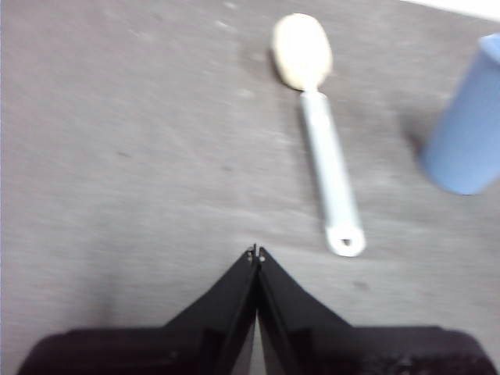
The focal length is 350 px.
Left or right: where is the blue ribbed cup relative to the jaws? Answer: right
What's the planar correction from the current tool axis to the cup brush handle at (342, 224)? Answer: right by 2.2 inches / down by 1.3 inches
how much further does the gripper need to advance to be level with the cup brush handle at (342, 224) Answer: 4.0 inches
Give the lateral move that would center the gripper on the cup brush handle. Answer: right by 2.2 inches
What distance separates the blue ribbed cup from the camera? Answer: 11.0 inches
